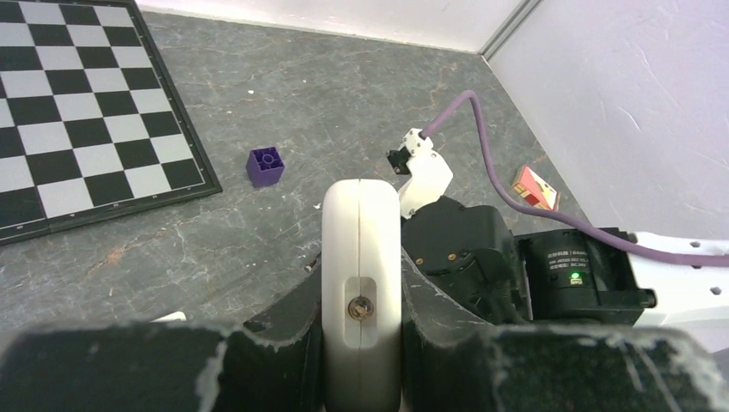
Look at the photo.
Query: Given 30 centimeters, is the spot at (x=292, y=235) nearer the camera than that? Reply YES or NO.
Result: NO
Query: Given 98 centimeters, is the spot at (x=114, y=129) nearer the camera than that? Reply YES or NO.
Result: YES
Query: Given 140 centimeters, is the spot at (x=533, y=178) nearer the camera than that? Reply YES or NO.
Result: YES
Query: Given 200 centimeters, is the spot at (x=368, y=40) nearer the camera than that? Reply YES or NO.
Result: YES
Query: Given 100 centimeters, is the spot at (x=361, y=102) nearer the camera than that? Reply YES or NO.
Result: YES
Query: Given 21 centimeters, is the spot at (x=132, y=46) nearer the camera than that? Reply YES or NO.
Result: NO
